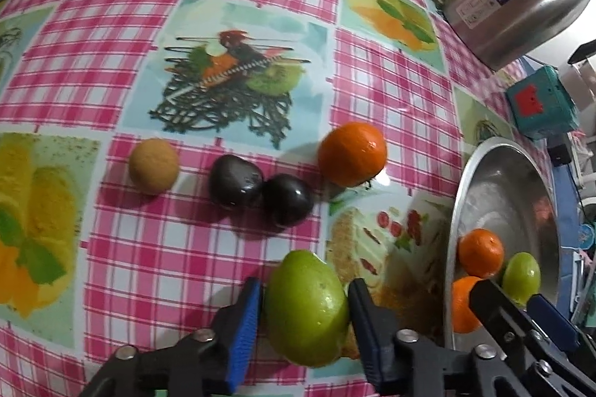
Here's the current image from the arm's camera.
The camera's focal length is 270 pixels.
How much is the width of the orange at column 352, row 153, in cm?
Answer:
3.7
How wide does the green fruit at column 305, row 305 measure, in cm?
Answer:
3.4
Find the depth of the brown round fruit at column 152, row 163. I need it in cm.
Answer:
10.3
